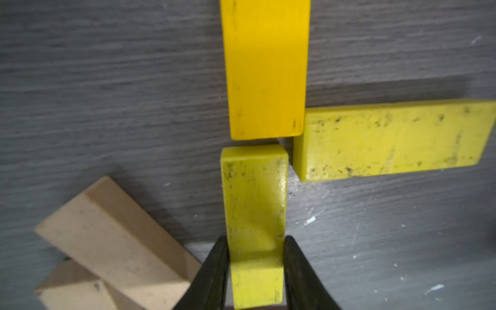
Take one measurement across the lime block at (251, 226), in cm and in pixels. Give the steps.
Real size ~ 2.6 cm
Endpoints: (226, 229), (285, 224)
Size in pixels = sqrt((285 - 226)**2 + (229 - 224)**2) = 59 px
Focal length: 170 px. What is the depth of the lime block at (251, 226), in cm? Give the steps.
Distance from the camera = focal length * real size / size in pixels = 170 * 2.6 / 59 = 7.5 cm
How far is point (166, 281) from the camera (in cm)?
8.6
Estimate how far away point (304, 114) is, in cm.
6.8
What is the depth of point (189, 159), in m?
0.082
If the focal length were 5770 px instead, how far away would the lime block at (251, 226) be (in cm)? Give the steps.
Distance from the camera = focal length * real size / size in pixels = 5770 * 2.6 / 59 = 254.3 cm
